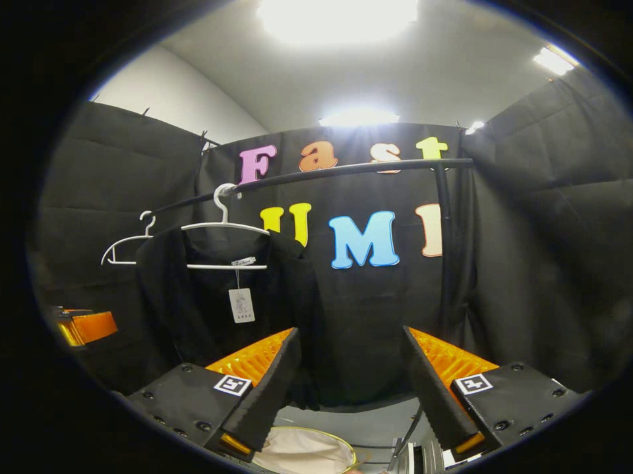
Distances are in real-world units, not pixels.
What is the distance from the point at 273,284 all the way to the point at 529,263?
0.90 m

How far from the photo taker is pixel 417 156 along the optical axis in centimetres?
107.6

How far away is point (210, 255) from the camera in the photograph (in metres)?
0.44

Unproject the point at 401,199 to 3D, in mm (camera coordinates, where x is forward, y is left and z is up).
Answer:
(1029, -437, 225)

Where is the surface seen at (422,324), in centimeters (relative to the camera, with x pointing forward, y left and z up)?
(87.2, -50.8, -49.6)

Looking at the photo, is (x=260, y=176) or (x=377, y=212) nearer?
(x=377, y=212)

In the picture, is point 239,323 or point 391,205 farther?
point 391,205

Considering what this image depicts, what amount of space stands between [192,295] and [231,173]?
1220 mm

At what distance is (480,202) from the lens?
821mm

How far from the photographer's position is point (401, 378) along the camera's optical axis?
2.855 feet

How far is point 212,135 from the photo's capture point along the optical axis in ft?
7.45

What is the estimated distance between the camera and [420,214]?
969 mm

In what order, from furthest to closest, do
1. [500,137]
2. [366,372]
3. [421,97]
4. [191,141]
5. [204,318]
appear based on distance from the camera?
1. [421,97]
2. [191,141]
3. [366,372]
4. [500,137]
5. [204,318]

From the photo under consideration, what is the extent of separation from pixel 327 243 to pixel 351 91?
2.45m

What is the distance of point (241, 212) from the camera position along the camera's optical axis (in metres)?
1.25

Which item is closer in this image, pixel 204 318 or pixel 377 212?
pixel 204 318

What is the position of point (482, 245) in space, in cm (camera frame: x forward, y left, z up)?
(77.2, -77.5, -4.3)

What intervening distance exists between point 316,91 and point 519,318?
3.20 meters

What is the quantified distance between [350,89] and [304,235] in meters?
2.40

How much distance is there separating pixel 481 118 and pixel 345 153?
266.2 centimetres

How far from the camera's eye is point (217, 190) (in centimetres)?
41.8

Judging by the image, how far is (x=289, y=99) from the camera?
2.40 m

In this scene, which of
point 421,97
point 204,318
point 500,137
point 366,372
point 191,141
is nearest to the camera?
point 204,318
